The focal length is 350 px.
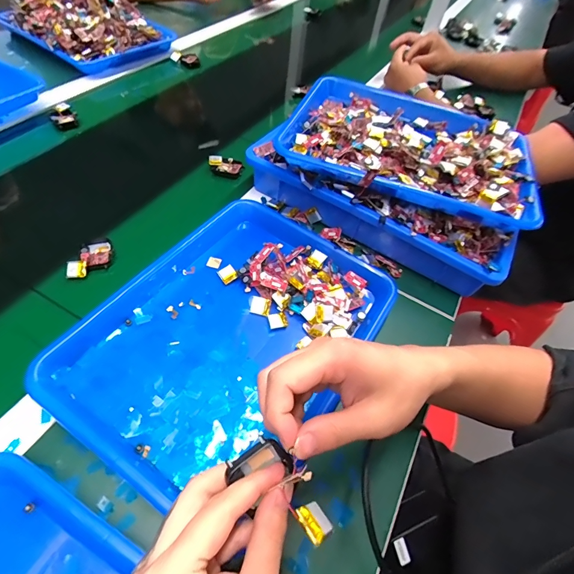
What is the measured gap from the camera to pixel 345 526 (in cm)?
30.0

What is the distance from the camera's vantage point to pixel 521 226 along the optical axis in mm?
391

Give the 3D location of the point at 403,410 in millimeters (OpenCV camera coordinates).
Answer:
(77, 81, 232)

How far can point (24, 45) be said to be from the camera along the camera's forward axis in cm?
74.9

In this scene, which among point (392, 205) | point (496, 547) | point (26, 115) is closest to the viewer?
point (496, 547)

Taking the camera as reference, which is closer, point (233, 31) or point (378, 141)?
point (378, 141)

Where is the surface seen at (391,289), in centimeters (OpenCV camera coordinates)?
(12.5, 0.3, 41.7)

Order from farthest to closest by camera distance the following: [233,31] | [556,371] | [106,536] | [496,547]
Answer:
1. [233,31]
2. [556,371]
3. [496,547]
4. [106,536]

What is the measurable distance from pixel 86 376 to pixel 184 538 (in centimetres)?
21.7

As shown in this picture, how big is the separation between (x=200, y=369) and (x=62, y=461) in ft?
0.445

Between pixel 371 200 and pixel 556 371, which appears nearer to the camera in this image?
pixel 556 371

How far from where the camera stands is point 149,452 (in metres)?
0.306

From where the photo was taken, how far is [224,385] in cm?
35.0

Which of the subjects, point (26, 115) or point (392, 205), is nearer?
point (392, 205)

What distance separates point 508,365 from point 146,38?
842 mm

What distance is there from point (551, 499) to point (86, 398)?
38.9 cm

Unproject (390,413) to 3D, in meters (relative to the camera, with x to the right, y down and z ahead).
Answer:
(0.067, 0.082, 0.228)

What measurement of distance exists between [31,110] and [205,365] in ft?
1.807

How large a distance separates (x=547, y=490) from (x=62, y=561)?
0.365 m

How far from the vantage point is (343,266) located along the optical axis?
1.479ft

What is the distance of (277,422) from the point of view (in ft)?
0.687

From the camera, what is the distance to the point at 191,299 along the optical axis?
0.404m

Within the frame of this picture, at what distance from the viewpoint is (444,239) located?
44.8 centimetres
